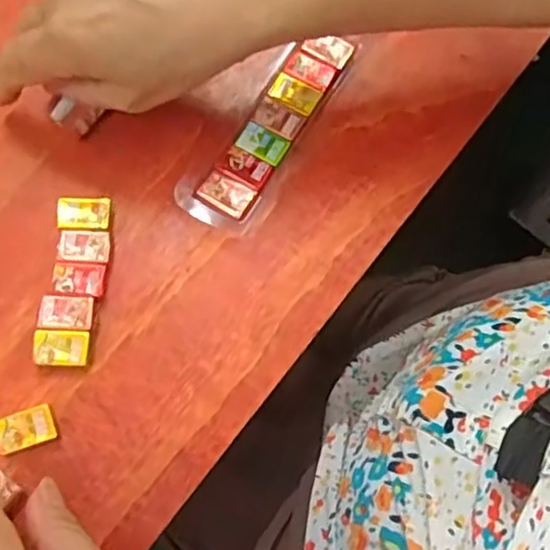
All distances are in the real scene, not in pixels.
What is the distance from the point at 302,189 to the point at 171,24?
108 millimetres

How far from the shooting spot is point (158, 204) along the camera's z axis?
0.333m

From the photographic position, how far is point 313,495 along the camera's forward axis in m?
0.361

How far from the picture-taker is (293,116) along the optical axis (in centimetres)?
34.6

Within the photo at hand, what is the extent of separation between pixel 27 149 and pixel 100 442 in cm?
15.7

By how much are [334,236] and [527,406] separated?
0.121 meters

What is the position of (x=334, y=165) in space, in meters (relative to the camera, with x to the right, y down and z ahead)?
(0.031, -0.057, 0.349)

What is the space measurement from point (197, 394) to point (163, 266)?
0.067 metres

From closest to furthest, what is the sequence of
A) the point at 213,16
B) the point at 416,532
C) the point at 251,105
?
the point at 213,16, the point at 416,532, the point at 251,105

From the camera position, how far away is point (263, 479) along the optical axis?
1.221 ft

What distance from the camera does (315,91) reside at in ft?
1.155

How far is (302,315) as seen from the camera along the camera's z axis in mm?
321

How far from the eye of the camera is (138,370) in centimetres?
30.6

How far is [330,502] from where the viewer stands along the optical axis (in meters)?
0.354

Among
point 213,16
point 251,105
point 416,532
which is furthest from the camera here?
point 251,105

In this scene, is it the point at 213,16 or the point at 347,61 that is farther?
the point at 347,61

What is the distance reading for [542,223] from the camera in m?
0.692

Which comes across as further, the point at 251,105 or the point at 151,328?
the point at 251,105

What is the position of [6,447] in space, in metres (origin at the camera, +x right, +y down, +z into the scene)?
(-0.119, 0.076, 0.281)

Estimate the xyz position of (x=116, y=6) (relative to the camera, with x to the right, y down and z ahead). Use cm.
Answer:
(-6.5, -11.0, 27.0)

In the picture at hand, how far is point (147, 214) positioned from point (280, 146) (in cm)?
7.7

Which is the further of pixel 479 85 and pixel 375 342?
pixel 375 342

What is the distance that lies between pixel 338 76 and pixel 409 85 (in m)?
0.039
